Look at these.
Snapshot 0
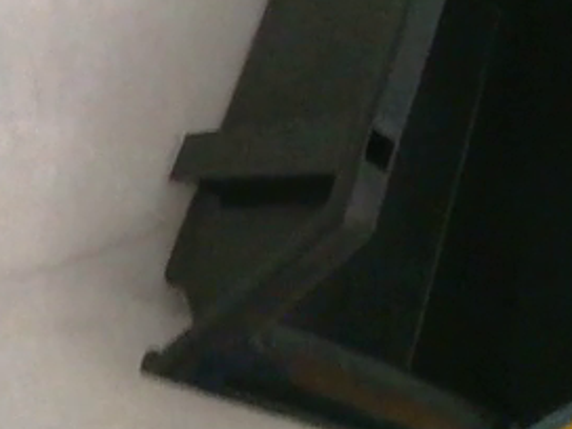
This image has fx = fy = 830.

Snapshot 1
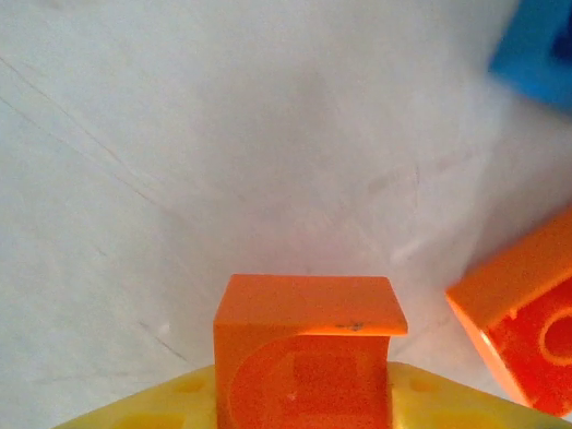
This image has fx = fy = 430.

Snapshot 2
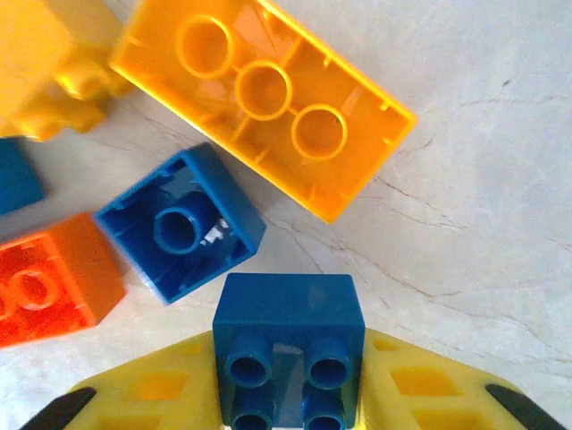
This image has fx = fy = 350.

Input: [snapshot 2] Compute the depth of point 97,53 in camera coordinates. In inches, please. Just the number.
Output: 3.1
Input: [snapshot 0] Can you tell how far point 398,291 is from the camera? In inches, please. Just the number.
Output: 10.8
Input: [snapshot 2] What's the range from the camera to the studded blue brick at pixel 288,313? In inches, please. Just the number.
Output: 2.9
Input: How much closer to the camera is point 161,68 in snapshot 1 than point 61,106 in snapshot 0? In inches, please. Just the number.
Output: 4.6
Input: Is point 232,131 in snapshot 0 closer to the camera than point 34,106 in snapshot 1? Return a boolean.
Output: false
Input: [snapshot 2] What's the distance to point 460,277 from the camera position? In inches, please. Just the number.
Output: 4.4
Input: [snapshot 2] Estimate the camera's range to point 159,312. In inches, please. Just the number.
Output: 5.0
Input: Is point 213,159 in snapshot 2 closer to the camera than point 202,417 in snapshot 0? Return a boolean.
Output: true
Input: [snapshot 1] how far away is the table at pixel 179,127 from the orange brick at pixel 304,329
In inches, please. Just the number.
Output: 2.1
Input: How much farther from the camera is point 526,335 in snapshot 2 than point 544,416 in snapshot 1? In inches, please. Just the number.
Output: 2.0
